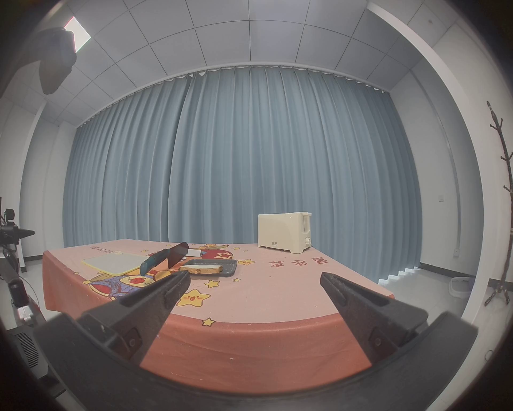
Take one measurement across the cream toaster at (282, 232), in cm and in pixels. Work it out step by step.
True size ≈ 23.5 cm
Edges: (257, 232), (310, 232)
Size in pixels = 310 − 257 = 53 px
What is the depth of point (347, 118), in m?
1.300
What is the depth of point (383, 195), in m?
1.247
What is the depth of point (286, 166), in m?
1.273
